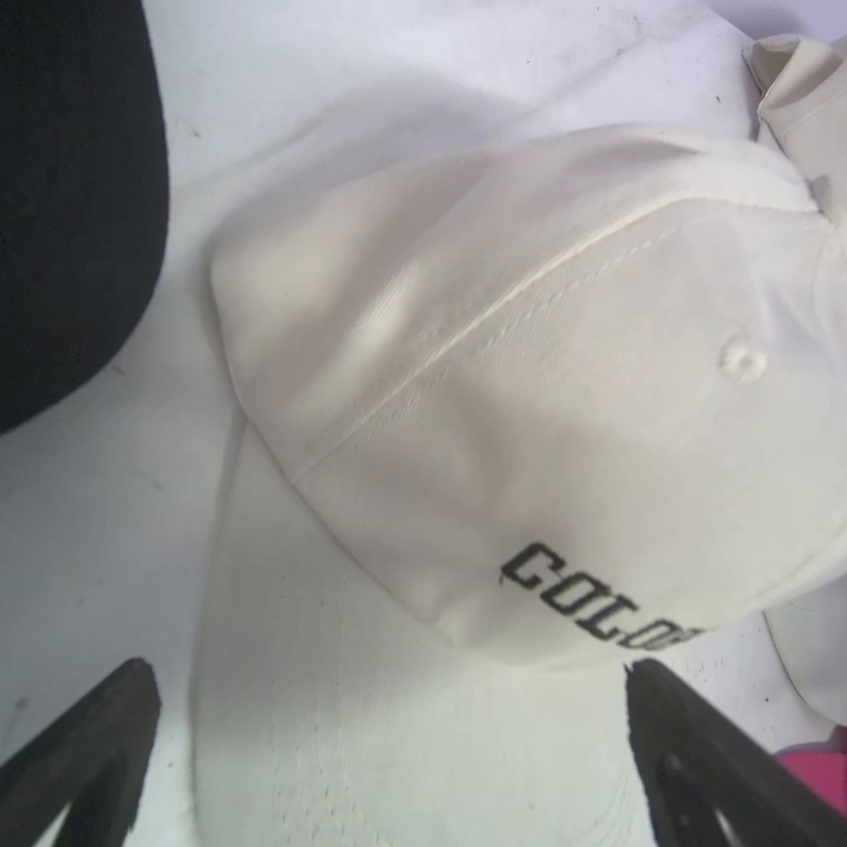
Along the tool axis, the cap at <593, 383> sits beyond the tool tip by 0.9 inches.
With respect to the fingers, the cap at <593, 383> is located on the right.
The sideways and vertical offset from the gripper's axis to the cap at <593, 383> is 1.5 inches to the right and 2.1 inches up.
